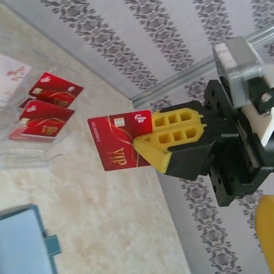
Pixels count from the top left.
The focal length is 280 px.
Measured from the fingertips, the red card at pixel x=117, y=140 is 15.8 cm away.
